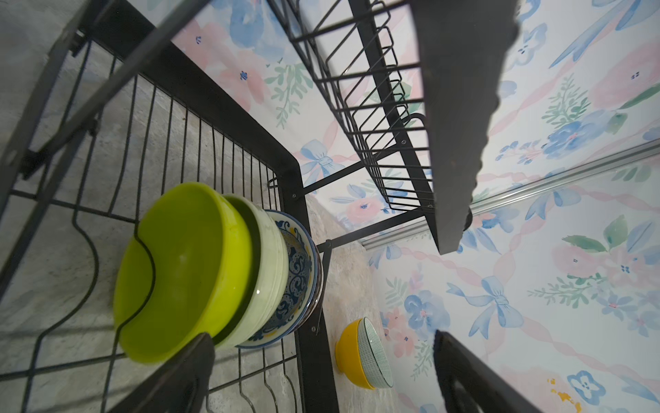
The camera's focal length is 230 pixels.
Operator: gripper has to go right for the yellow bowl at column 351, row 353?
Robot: Yes
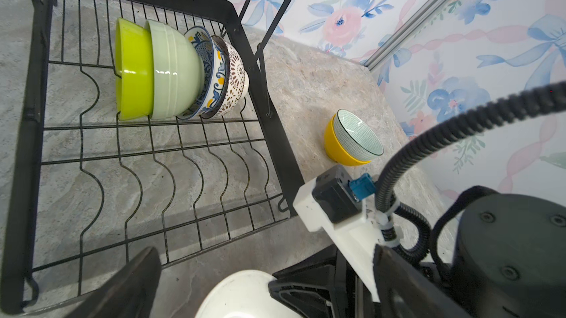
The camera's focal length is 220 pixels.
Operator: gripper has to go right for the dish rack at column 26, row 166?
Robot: No
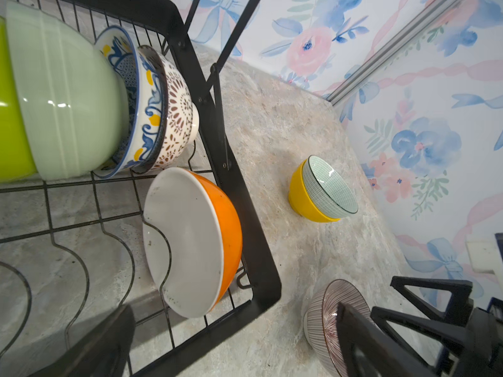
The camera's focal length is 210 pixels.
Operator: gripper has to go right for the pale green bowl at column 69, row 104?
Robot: No
